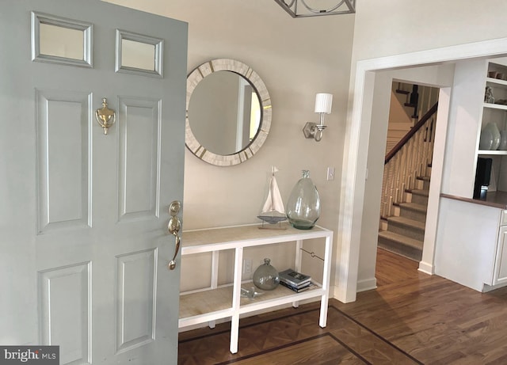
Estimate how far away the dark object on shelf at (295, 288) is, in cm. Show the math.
Edge pixels: (279, 283), (312, 284)
Actual size ~ 24.8 cm
Size in pixels = sqrt((312 - 279)**2 + (284 - 283)**2) = 33 px
Focal length ~ 390 px
Depth = focal length * actual size / size in pixels = 390 * 24.8 / 33 = 293.1 cm
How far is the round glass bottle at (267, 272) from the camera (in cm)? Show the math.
Edge pixels: (266, 258), (265, 290)
Actual size ~ 23.8 cm
Size in pixels = sqrt((266 - 265)**2 + (290 - 258)**2) = 32 px
Depth = focal length * actual size / size in pixels = 390 * 23.8 / 32 = 290.1 cm
